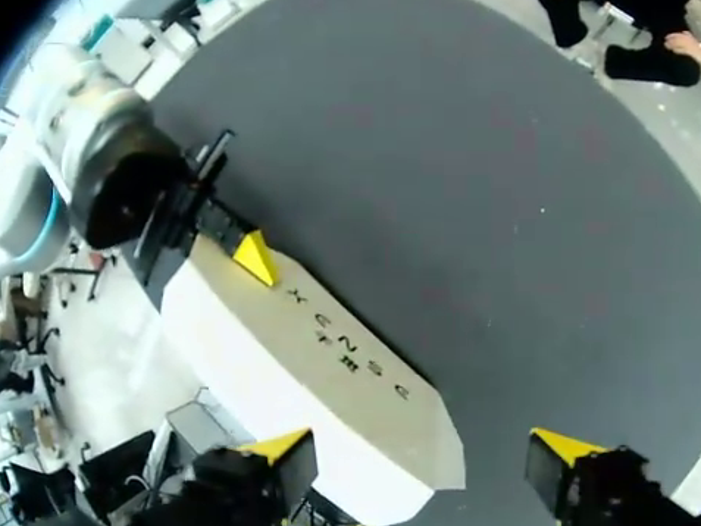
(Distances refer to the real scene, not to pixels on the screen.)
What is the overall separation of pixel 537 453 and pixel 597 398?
29.5 centimetres

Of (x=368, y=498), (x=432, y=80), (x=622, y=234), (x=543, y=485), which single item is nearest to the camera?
(x=543, y=485)

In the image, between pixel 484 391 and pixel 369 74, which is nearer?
pixel 484 391

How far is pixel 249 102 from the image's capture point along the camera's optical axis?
39.8 cm

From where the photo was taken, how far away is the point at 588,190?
0.29 metres

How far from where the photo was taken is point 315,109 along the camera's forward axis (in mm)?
371

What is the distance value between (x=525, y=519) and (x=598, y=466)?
362 mm

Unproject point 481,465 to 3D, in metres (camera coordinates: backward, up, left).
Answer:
(-0.265, -0.223, -0.138)

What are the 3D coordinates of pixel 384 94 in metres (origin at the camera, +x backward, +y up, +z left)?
(-0.356, 0.219, -0.031)

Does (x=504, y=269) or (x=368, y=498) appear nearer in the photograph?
(x=368, y=498)

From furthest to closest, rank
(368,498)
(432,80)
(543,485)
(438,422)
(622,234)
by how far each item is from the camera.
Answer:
1. (432,80)
2. (622,234)
3. (438,422)
4. (368,498)
5. (543,485)

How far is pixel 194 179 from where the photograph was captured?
0.20 metres

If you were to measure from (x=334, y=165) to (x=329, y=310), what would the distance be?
17.9 centimetres

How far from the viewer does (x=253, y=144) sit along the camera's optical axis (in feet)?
1.25

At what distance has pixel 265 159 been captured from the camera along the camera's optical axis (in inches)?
14.66

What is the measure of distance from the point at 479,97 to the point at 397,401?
365mm

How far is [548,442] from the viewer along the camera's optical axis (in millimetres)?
69

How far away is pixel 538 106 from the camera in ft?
1.04

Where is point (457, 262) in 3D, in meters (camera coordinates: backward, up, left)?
(-0.305, 0.002, -0.110)

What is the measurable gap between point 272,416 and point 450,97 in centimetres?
38.6

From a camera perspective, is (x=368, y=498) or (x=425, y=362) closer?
(x=368, y=498)

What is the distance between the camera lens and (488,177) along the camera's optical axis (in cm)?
31.3

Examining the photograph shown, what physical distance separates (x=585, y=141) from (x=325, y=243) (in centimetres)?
35.7
